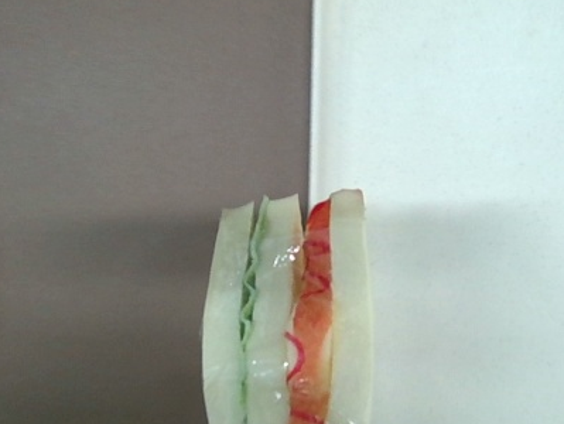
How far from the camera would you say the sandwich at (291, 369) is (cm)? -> ~13.1 cm
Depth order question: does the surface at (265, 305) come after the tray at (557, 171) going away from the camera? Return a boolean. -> false
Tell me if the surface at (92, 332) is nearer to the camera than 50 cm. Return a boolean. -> true
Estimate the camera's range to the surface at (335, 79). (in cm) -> ~25.5 cm
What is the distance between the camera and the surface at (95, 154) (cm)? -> ~29.2 cm
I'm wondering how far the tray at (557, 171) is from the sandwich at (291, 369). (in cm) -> ~16.8 cm
